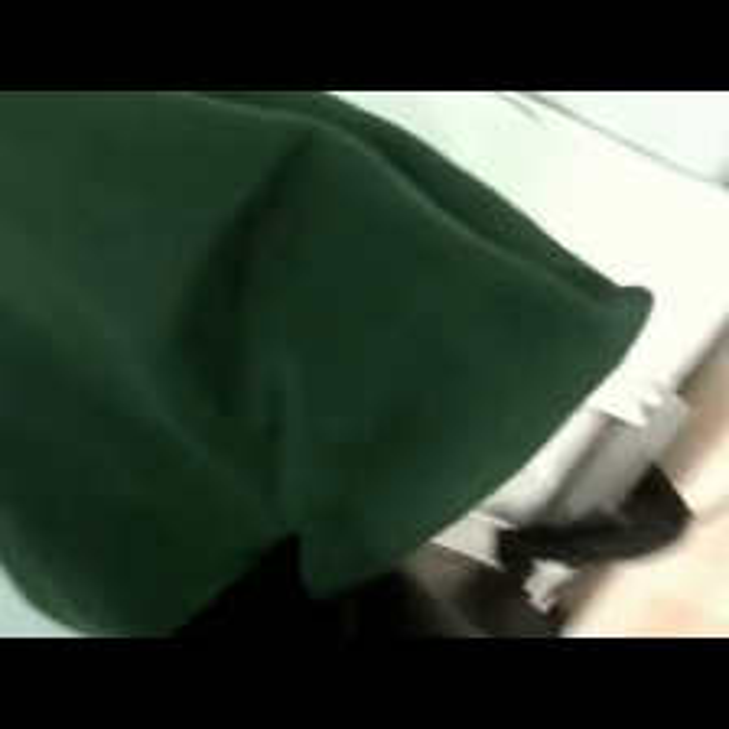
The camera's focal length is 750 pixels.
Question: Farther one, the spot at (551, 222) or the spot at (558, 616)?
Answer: Between the spot at (551, 222) and the spot at (558, 616), the more distant from the lens is the spot at (558, 616).

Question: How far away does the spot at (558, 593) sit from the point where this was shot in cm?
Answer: The camera depth at the spot at (558, 593) is 49.3 centimetres.

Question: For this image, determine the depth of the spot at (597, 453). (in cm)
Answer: The camera's distance to the spot at (597, 453) comes out to 45.3 centimetres.

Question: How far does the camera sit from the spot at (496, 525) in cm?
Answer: The camera depth at the spot at (496, 525) is 46.9 centimetres.

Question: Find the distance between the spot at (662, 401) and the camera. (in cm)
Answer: The spot at (662, 401) lies at roughly 44.2 centimetres from the camera.

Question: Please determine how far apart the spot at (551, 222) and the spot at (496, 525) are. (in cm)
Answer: Straight-line distance, the spot at (551, 222) to the spot at (496, 525): 18.8 centimetres.

